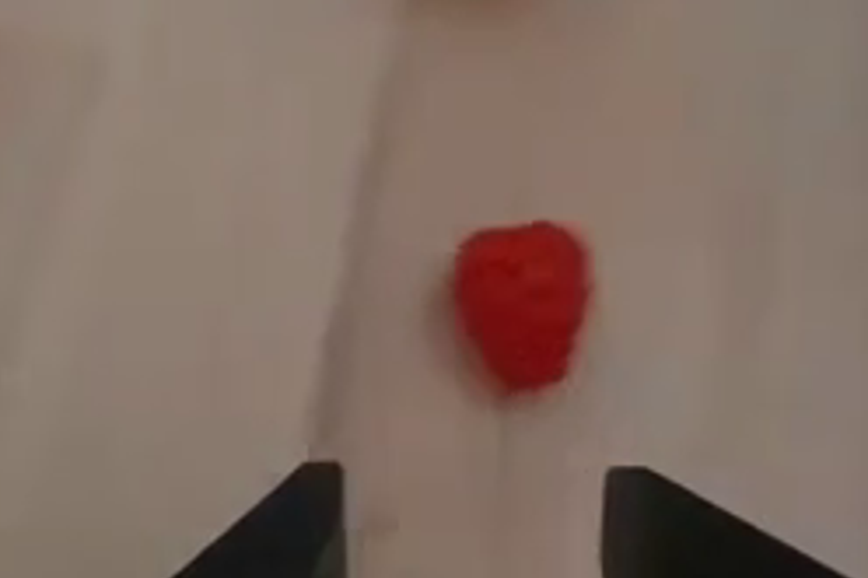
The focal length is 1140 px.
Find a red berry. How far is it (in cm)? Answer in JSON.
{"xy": [523, 264], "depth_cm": 18.0}
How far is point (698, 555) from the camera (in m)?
0.084
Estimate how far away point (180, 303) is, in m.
0.186
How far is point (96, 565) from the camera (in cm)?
17.1
